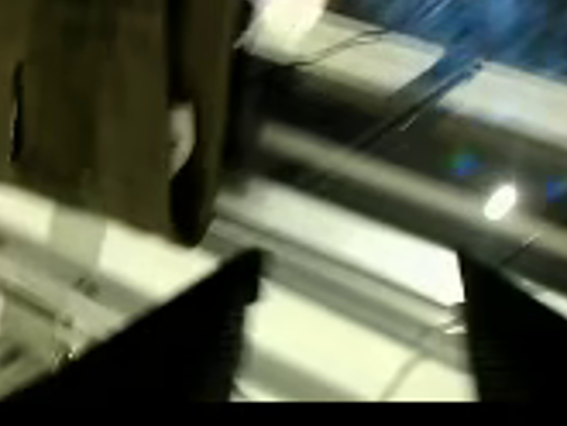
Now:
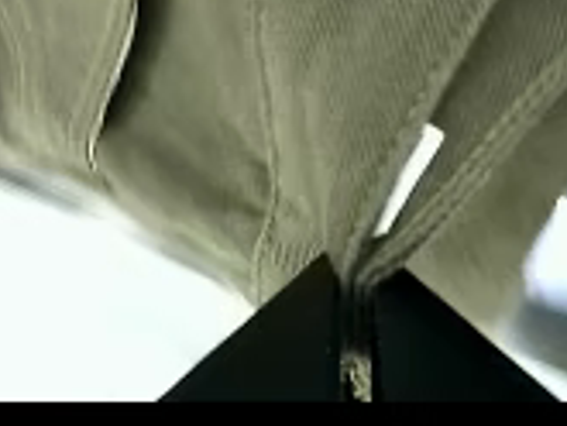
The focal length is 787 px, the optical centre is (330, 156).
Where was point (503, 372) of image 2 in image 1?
on the gripper
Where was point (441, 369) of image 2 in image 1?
on the gripper
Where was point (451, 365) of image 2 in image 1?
on the gripper
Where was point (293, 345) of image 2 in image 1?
on the gripper
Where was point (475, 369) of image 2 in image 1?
on the gripper
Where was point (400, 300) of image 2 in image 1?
on the gripper
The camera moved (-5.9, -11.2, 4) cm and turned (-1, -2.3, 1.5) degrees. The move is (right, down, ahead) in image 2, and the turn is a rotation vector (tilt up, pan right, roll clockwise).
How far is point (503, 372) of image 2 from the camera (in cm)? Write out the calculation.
Same point in image 1: it moves with the camera, so can't triangulate
Estimated depth ≈ 10.9 cm
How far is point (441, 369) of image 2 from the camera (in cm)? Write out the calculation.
Same point in image 1: it moves with the camera, so can't triangulate
Estimated depth ≈ 11.0 cm
